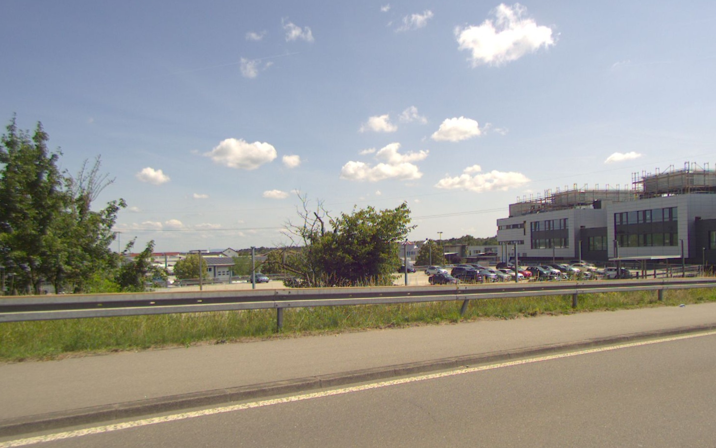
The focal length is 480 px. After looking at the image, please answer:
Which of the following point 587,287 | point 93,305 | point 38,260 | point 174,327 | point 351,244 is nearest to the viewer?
point 93,305

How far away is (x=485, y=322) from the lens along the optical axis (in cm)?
933

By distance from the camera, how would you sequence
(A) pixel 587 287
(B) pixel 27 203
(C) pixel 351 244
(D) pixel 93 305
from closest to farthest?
(D) pixel 93 305 < (B) pixel 27 203 < (C) pixel 351 244 < (A) pixel 587 287

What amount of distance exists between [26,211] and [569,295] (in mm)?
11893

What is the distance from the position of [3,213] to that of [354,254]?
696 cm

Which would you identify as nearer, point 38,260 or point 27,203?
point 38,260

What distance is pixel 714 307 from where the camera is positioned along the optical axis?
39.9 feet

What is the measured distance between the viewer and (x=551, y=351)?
710 centimetres

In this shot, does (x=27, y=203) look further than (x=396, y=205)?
No

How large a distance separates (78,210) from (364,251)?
606 cm

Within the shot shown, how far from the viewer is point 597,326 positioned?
355 inches

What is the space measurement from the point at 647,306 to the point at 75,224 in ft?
44.7

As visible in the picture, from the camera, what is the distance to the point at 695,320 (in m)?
10.0

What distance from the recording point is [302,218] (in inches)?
460

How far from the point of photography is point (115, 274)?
10217mm

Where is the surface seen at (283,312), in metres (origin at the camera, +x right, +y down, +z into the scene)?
(-1.33, 1.52, 8.57)

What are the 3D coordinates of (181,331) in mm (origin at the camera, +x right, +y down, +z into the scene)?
(-2713, 1596, 7366)

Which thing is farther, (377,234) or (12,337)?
(377,234)

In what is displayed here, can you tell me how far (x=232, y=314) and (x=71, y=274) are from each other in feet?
14.3

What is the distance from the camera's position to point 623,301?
12.9 meters

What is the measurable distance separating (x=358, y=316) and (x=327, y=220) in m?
3.23

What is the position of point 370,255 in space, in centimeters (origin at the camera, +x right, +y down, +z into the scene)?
(31, 74, 1172)

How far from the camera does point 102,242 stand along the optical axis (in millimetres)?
9949
